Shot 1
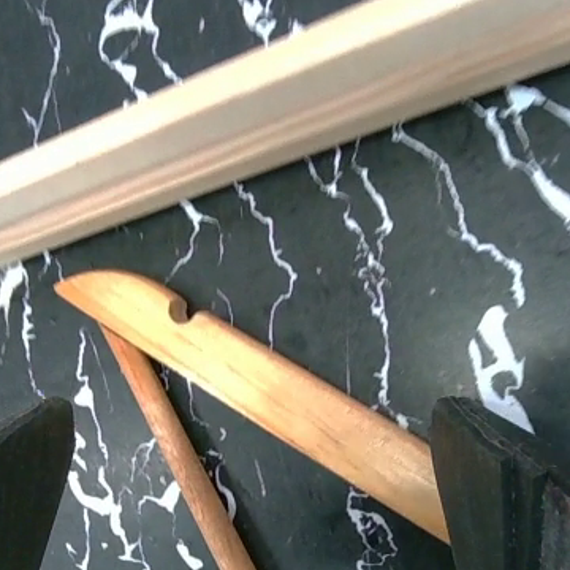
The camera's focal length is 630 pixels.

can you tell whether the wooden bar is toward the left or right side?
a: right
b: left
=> a
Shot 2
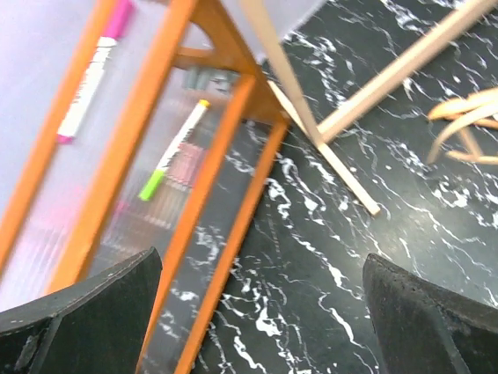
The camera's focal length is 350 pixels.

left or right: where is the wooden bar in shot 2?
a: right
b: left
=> b
